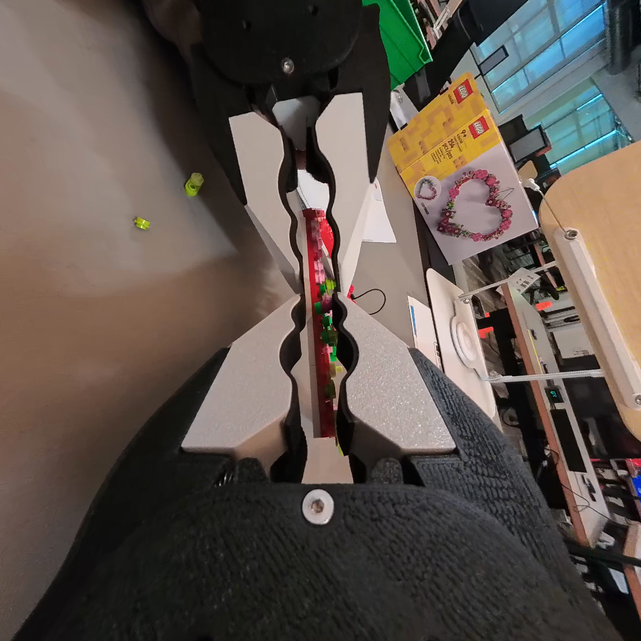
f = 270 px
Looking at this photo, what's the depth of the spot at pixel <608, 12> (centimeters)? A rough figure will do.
444 centimeters.

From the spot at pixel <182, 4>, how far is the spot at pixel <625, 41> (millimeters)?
8382 millimeters.

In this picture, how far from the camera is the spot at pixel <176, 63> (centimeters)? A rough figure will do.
21 centimeters.

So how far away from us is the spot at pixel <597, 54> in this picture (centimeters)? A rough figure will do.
497 centimeters.

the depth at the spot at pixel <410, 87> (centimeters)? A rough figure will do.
212 centimeters.

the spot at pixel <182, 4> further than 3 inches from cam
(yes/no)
Yes.

